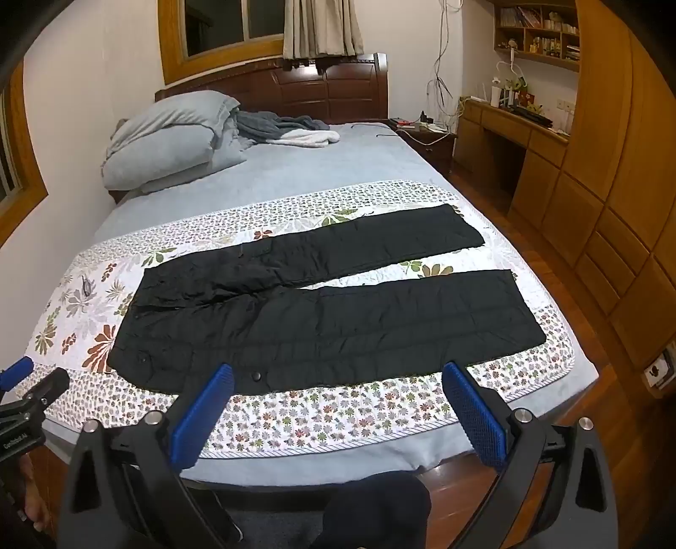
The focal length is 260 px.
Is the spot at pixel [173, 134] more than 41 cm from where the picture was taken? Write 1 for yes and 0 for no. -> 1
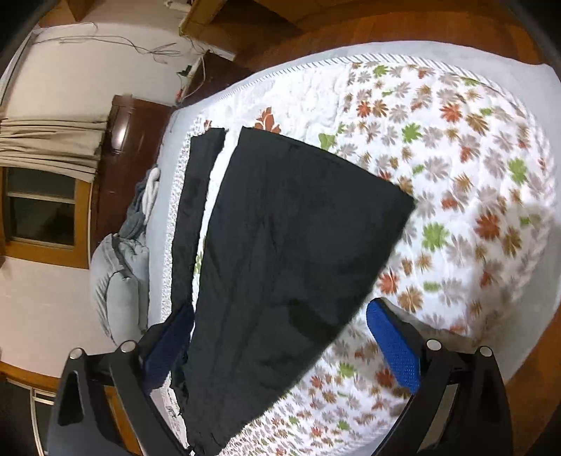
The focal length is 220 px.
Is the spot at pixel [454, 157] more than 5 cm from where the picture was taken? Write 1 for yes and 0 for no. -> 1
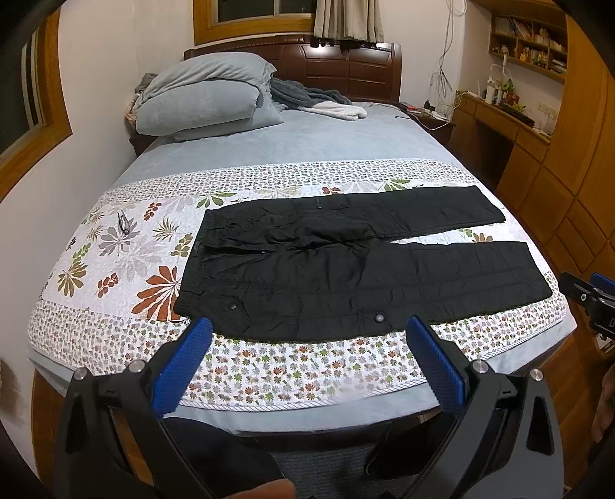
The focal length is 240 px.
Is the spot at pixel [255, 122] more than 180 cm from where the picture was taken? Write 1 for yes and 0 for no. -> 0
